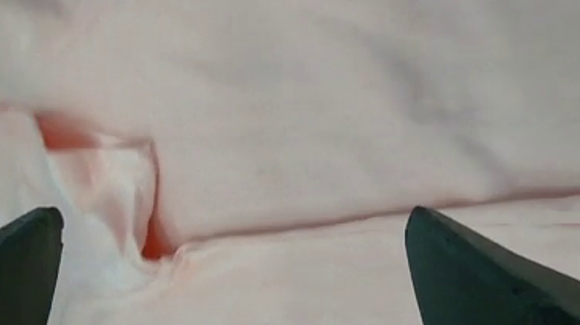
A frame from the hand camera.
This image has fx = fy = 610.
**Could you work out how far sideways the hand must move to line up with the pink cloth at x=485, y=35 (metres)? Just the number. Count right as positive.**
+0.111

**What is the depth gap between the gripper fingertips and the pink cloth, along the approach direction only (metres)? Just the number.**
0.128

